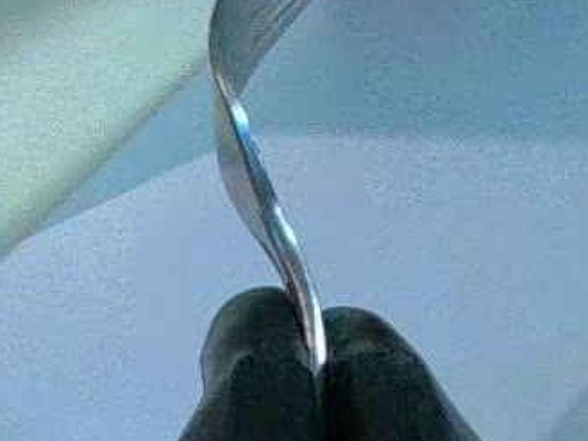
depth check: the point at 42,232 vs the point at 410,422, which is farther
the point at 42,232
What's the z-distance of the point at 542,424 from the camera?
20.6 cm
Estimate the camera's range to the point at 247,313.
8.4 cm
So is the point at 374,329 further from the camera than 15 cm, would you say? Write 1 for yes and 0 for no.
0
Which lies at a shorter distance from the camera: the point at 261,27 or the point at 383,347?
the point at 383,347
